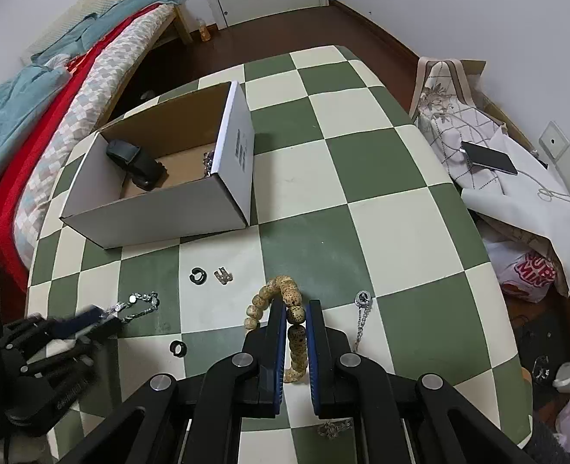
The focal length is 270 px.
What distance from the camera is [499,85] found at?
19.86 inches

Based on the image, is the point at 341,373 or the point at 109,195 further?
the point at 109,195

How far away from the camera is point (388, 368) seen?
0.148 metres

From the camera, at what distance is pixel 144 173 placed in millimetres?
243

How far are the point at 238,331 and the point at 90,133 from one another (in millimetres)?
632

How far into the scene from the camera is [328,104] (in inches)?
10.68

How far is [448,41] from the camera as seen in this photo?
0.643m

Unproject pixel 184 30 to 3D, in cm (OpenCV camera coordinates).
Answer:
(-80.3, -157.2, 153.2)

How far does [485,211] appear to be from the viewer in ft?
1.370

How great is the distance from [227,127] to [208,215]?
67 mm

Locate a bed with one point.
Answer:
[38, 110]

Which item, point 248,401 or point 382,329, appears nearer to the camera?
point 248,401

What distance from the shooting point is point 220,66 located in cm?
126.6

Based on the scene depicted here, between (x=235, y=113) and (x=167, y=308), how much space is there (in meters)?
0.168

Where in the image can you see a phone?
[489, 158]

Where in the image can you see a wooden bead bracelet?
(273,292)

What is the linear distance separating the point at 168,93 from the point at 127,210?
0.291m

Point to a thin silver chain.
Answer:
(361, 313)

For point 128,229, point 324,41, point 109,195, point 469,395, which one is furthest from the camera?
point 324,41

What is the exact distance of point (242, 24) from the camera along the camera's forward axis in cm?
162.3

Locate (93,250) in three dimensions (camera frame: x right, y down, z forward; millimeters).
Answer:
(-218, 19, 246)
